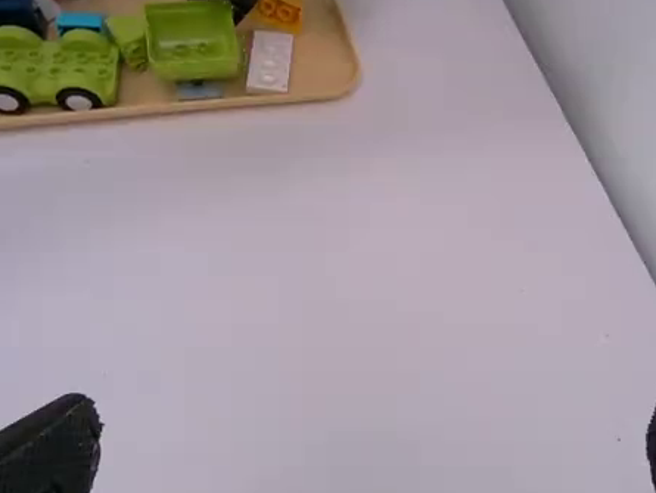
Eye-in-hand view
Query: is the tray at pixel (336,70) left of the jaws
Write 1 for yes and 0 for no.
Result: 1
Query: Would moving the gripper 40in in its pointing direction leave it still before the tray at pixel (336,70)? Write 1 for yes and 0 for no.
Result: 0
